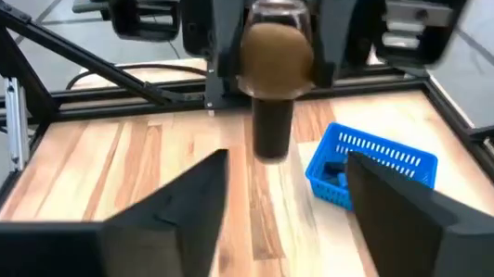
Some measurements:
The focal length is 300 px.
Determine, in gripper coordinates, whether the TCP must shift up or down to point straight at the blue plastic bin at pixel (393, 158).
down
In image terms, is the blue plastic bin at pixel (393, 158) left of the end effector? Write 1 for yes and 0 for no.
0
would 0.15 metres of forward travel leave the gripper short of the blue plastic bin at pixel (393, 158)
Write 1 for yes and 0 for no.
1
